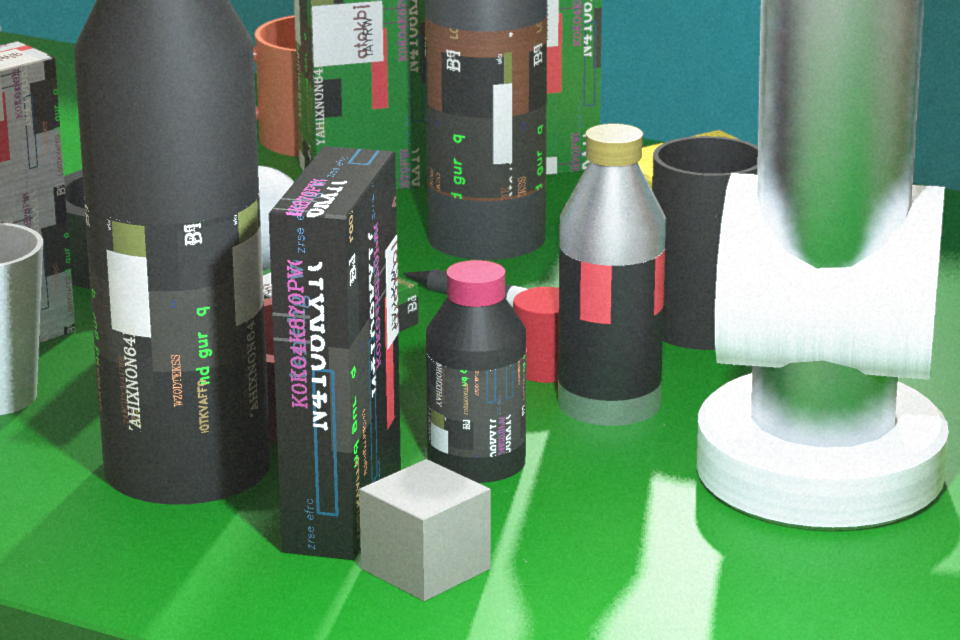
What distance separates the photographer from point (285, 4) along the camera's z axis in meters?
2.21

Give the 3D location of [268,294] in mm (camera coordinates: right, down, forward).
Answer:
(-124, -15, 1501)

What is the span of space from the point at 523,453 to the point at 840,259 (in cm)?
21.0

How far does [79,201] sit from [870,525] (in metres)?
0.59

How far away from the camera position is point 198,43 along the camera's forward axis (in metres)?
1.23

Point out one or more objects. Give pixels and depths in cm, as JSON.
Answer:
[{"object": "box", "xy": [335, 345], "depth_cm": 122.0}, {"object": "block", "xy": [425, 529], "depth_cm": 121.4}]

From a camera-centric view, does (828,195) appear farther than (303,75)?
No

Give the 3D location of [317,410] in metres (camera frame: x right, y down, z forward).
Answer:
(-0.078, 0.044, 1.236)

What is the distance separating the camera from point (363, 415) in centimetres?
125.8

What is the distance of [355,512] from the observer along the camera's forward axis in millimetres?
1259

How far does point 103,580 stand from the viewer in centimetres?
124.9

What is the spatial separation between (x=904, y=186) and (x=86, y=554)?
0.44 meters

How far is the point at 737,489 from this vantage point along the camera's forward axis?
4.274 ft

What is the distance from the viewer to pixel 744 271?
126.1cm

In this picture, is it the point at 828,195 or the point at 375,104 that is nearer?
the point at 828,195

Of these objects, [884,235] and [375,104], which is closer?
[884,235]

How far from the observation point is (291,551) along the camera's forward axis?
50.05 inches

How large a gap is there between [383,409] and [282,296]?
0.11 metres
